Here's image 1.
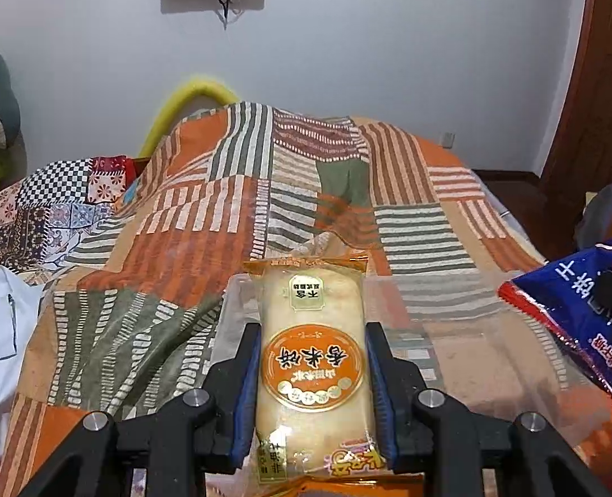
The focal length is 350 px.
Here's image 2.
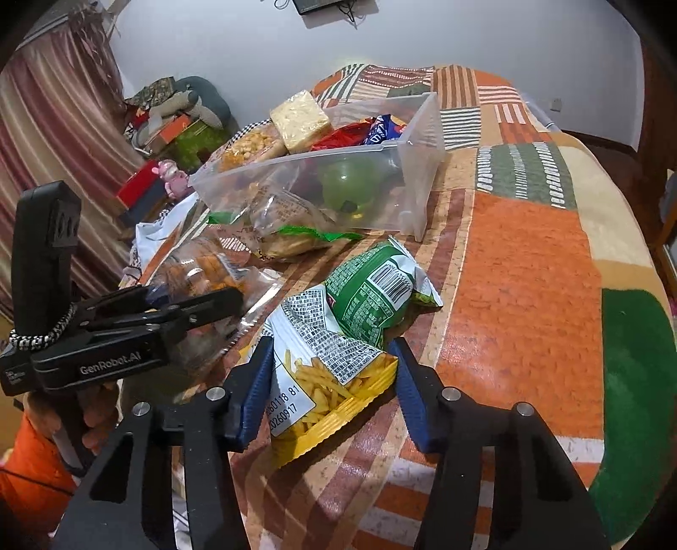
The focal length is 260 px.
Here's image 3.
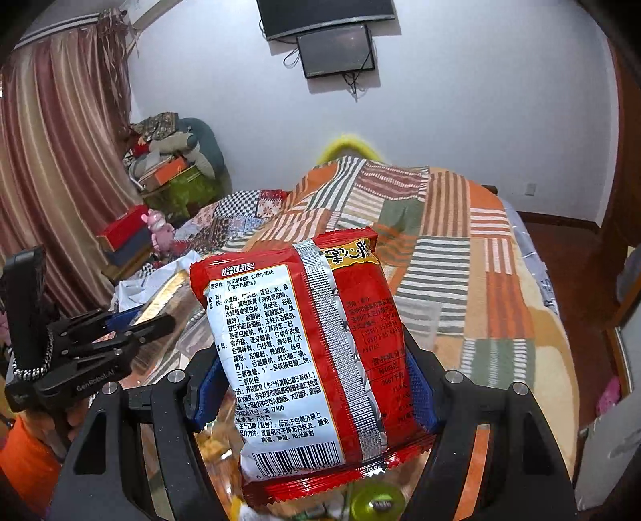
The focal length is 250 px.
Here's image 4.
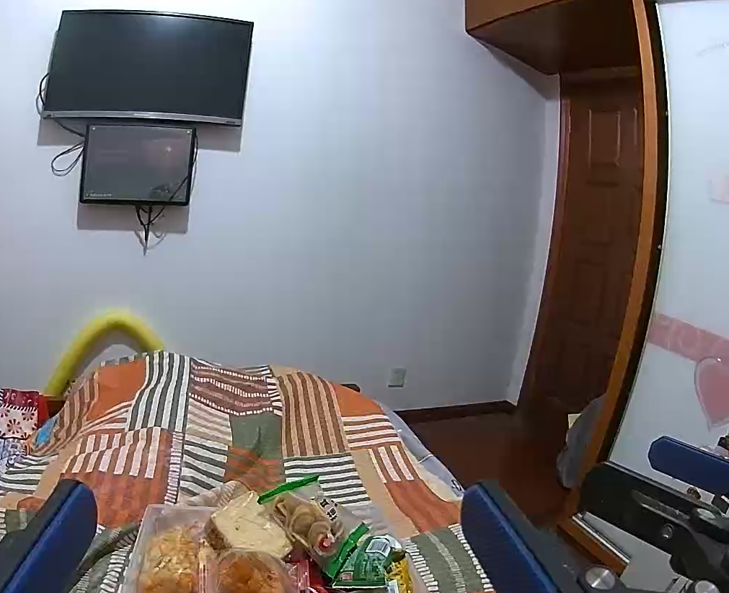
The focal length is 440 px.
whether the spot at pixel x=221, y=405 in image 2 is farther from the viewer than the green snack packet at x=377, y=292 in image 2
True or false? False.
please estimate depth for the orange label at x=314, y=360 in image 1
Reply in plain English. It's roughly 9.7cm from the lens.
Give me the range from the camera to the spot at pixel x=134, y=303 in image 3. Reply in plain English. The camera is 63.6cm from the spot at pixel x=134, y=303 in image 3.
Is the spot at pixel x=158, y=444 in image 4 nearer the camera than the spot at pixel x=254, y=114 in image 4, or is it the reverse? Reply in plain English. The spot at pixel x=158, y=444 in image 4 sits closer.
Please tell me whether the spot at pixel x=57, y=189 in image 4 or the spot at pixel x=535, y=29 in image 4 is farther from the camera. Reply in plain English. The spot at pixel x=535, y=29 in image 4 is further.
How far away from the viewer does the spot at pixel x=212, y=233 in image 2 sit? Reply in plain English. The spot at pixel x=212, y=233 in image 2 sits about 30.6cm away.
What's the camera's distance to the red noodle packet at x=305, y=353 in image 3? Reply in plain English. I'd say 8.1cm.
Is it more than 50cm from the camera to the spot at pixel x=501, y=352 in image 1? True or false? False.
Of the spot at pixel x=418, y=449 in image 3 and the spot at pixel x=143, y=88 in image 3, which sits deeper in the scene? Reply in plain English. The spot at pixel x=143, y=88 in image 3.
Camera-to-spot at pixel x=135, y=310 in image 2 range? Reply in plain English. 15.7cm from the camera.
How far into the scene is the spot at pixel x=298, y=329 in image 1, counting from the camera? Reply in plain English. Roughly 10.5cm from the viewpoint.
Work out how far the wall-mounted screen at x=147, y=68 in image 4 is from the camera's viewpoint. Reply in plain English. 126.7cm or so.
